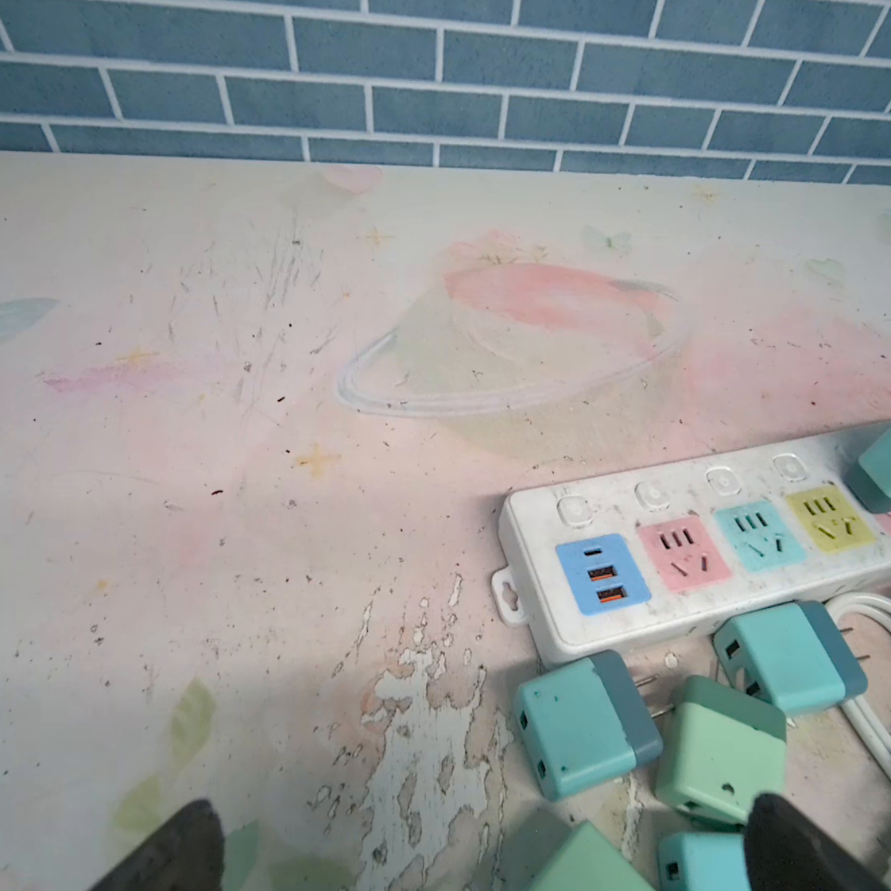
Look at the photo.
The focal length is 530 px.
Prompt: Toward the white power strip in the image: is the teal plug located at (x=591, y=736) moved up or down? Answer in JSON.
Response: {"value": "up"}

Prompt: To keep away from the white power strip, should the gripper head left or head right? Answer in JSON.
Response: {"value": "left"}

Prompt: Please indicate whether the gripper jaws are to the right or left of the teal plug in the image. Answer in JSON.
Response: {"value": "left"}

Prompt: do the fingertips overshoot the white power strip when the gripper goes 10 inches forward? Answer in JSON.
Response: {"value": true}

